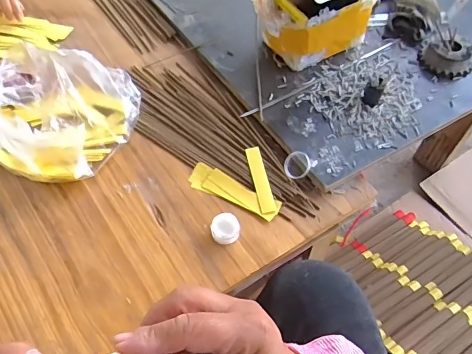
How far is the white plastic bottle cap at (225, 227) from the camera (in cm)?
54.7
